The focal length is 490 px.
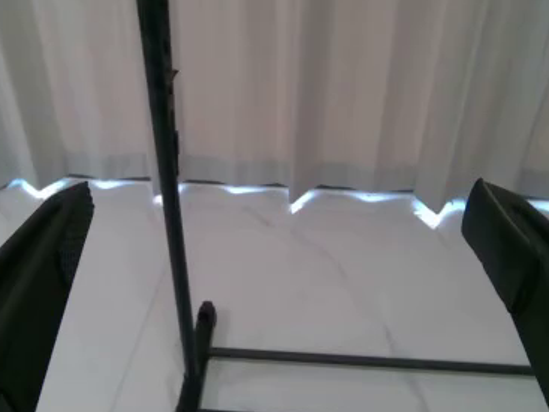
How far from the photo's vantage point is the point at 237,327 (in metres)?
1.063

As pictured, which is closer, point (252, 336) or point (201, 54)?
point (252, 336)

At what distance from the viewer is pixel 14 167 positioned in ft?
4.812

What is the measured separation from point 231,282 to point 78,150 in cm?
67.8

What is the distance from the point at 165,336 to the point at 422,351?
1.783ft

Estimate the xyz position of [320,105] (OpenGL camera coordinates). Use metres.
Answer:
(0.127, 0.277, -1.357)

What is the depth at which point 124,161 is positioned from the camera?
1.466m

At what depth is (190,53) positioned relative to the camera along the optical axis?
1.289 meters

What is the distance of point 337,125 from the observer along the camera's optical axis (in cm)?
139.3

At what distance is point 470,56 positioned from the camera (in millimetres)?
1242

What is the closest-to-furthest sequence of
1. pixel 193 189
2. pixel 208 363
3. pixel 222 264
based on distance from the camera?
1. pixel 208 363
2. pixel 222 264
3. pixel 193 189

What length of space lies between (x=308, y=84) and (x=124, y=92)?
0.510 metres

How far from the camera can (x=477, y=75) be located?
4.163 ft

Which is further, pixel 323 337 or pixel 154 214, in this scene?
pixel 154 214

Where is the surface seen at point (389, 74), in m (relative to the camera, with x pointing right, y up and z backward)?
(0.299, 0.344, -1.294)

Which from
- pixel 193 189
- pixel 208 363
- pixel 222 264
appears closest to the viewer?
pixel 208 363

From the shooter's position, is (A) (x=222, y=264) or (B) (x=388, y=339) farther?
(A) (x=222, y=264)

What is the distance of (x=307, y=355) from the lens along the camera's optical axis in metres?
0.996

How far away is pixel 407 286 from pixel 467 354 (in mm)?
215

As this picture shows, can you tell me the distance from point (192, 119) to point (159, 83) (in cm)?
84.1

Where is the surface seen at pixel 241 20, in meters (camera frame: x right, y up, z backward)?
(-0.084, 0.471, -1.230)

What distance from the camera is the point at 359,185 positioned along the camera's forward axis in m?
1.477

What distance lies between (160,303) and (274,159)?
56.0 cm
